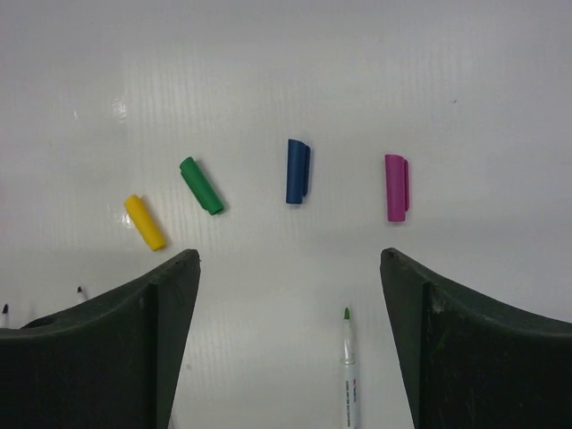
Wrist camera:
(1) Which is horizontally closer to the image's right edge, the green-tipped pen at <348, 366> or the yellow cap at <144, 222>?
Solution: the green-tipped pen
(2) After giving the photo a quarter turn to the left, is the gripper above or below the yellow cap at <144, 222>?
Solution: above
